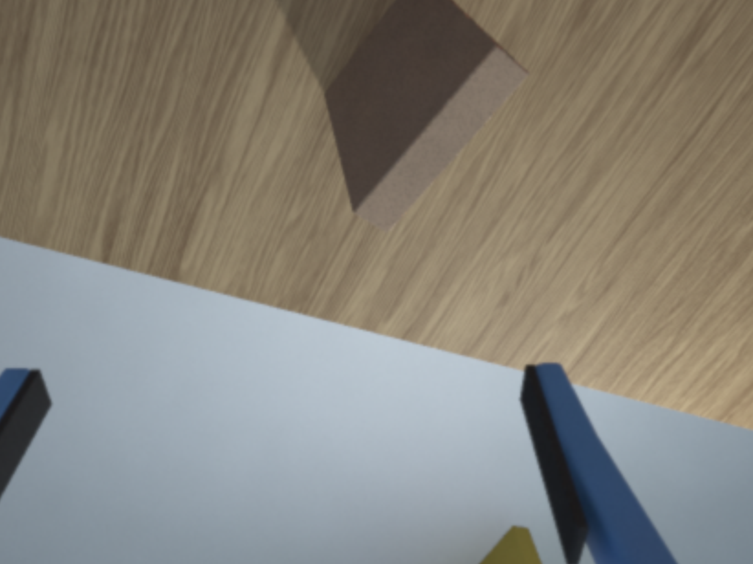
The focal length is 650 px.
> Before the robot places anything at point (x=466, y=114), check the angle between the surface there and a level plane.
0°
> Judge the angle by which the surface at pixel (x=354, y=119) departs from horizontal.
90°
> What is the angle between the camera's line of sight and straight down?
38°
